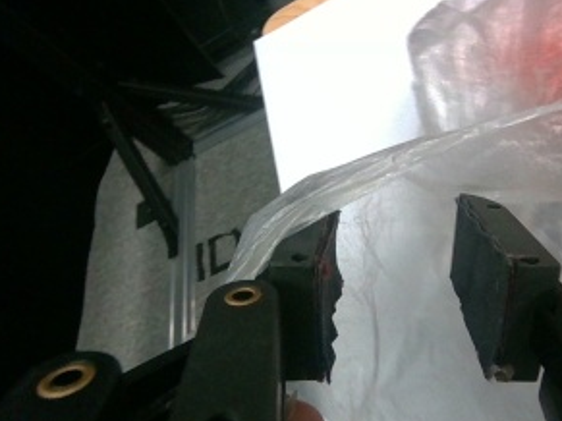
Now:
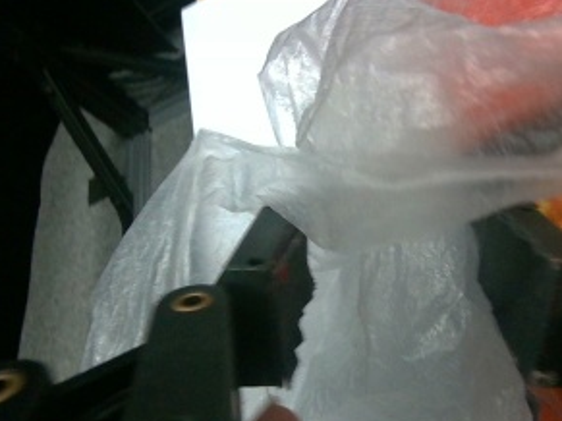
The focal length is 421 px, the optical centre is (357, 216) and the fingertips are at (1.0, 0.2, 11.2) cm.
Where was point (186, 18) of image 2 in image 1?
[260, 46]
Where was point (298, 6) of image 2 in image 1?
[365, 32]
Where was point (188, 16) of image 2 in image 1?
[262, 44]
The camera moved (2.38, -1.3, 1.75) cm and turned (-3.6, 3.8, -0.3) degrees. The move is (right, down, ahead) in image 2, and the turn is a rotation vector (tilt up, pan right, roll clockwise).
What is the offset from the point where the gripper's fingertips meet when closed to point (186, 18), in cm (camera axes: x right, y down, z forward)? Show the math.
In image 1: (260, 46)
Lens distortion: small
Corrected for the turn = (260, 46) rotated by (3.6, -3.8, 0.3) degrees = (228, 10)
Parallax in x = 228 − 186 = 42 px
Pixels from centre = 228 − 357 = -129 px
Depth = (focal length × move right − pixels from centre × move ahead) ÷ parallax = (421 × 2.38 − (-129) × 1.75) ÷ 42 = (1001.98 − (-225.75)) ÷ 42 = 1227.73 ÷ 42 = 29.2 cm
Right of the camera ≈ -12.0 cm
Down from the camera ≈ -14.0 cm
From the fingertips = (right, down, depth) − fingertips = (-12.0, -14.0, 29.2) − (1.0, 0.2, 11.2) = (-13.0, -14.2, 18.0) cm
Would closing now pinch that exact spot? no
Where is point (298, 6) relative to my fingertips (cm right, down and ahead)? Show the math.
In image 1: (365, 32)
Lens distortion: small
Corrected for the turn = (365, 32) rotated by (3.6, -3.8, 0.3) degrees = (338, -1)
Parallax in x = 338 − 298 = 40 px
Pixels from centre = 338 − 357 = -19 px
Depth = (focal length × move right − pixels from centre × move ahead) ÷ parallax = (421 × 2.38 − (-19) × 1.75) ÷ 40 = (1001.98 − (-33.25)) ÷ 40 = 1035.23 ÷ 40 = 25.9 cm
Right of the camera = (x − centre x) × depth ÷ focal length = (298 − 357) × 25.9 ÷ 421 = -3.6 cm
Down from the camera = (y − centre y) × depth ÷ focal length = (6 − 216) × 25.9 ÷ 421 = -12.9 cm
From the fingertips = (right, down, depth) − fingertips = (-3.6, -12.9, 25.9) − (1.0, 0.2, 11.2) = (-4.6, -13.1, 14.7) cm
Would closing now pinch that exact spot? no
